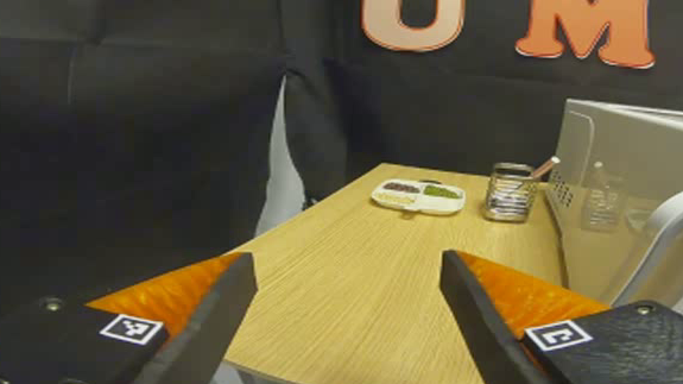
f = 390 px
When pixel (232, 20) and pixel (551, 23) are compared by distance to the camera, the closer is pixel (551, 23).
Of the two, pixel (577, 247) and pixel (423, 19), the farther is pixel (423, 19).
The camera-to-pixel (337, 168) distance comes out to 122.3 centimeters.
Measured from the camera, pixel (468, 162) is 97.0 centimeters away.
